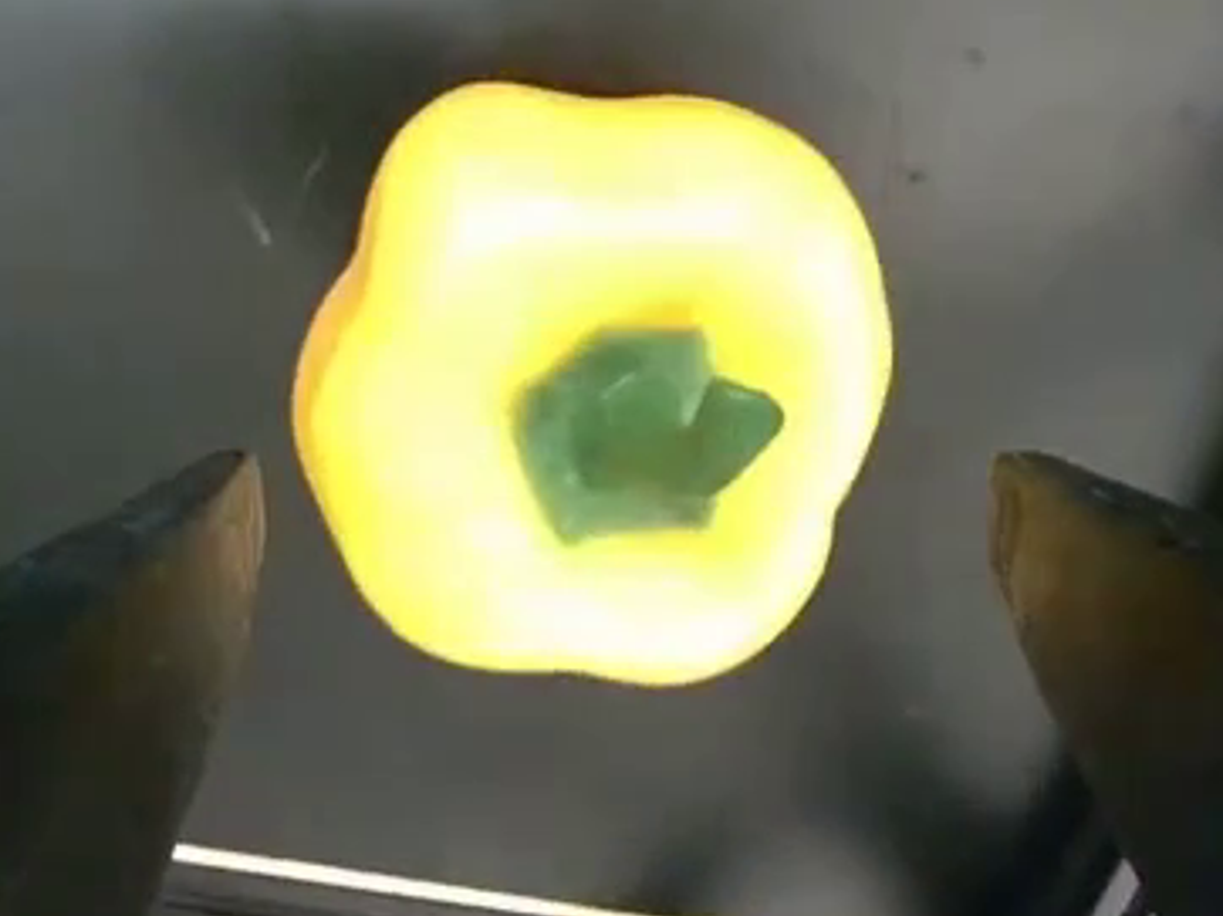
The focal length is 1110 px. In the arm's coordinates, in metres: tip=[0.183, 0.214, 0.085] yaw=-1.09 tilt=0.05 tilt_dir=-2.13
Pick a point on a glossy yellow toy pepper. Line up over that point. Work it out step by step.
Glossy yellow toy pepper: at (596, 383)
Going straight down, the gripper lands at: (639, 425)
Offset right in the picture ≈ -0.005 m
Offset up in the picture ≈ 0.004 m
Picture right, in the arm's axes = (cos(yaw), sin(yaw)) = (cos(-1.09), sin(-1.09)) = (0.462, -0.887)
Picture up, in the arm's axes = (-sin(yaw), cos(yaw)) = (0.887, 0.462)
Move = offset right · picture right + offset up · picture up = -0.005 · (0.462, -0.887) + 0.004 · (0.887, 0.462) = (0.001, 0.006) m
Goal = tip + move = (0.183, 0.214) + (0.001, 0.006) = (0.184, 0.220) m
Distance to move = √(0.001² + 0.006²) = 0.006 m
Lined up before the move (within 0.02 m)? 0.006 < 0.02, so yes
